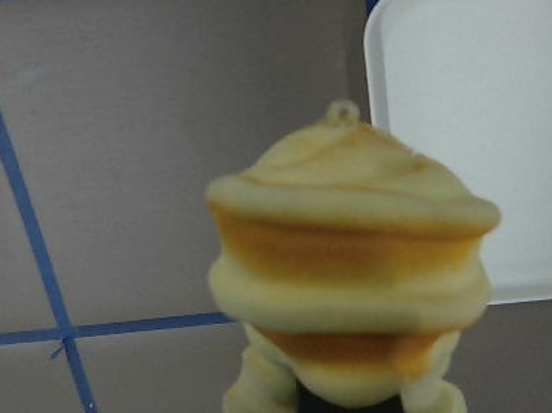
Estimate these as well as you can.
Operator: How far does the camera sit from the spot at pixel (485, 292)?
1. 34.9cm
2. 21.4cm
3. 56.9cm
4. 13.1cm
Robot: 4
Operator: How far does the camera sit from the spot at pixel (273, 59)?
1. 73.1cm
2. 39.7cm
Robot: 2
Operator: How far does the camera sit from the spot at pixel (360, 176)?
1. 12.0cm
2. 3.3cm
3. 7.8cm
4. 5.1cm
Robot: 1
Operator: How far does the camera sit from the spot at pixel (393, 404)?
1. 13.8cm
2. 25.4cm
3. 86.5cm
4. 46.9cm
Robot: 1
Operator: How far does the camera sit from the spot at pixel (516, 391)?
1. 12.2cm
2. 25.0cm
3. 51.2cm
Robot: 3
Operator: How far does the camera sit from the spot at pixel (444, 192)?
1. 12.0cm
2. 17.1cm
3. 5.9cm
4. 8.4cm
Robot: 1
